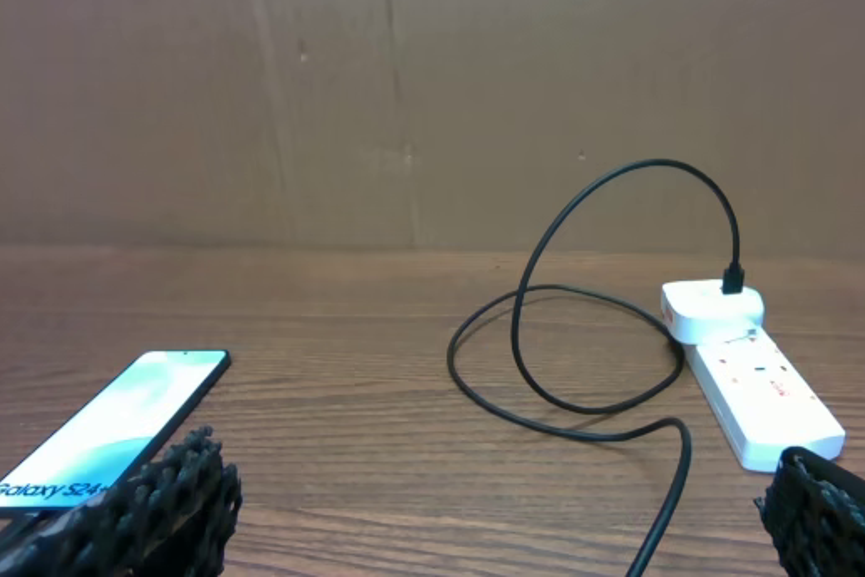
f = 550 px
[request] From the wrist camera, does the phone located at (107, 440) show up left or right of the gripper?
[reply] left
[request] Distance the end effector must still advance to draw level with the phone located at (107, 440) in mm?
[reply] 202 millimetres
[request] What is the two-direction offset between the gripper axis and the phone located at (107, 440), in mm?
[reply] left 266 millimetres, then down 175 millimetres
